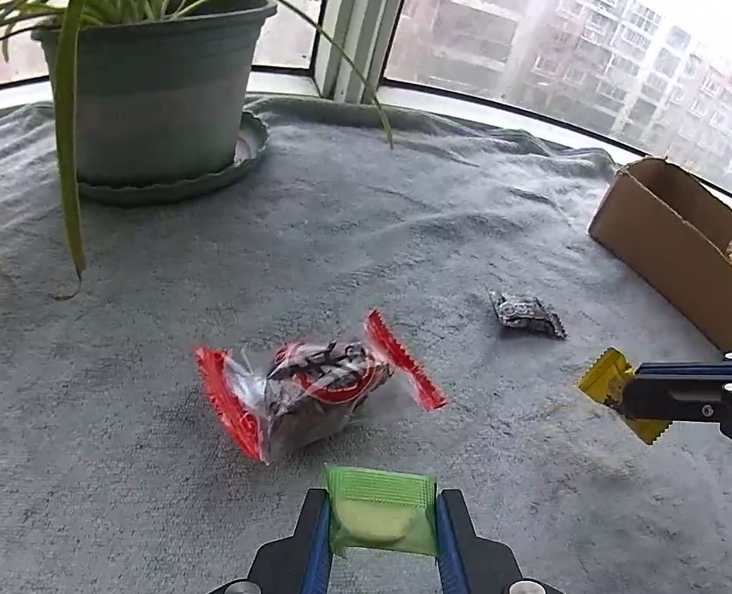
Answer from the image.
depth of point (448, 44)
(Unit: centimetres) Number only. 42.7
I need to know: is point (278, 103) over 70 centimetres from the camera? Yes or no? No.
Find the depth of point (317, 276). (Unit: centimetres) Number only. 24.0
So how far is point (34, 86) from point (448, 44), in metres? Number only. 0.412
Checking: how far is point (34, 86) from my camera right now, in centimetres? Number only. 35.4
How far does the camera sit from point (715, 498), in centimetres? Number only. 18.5
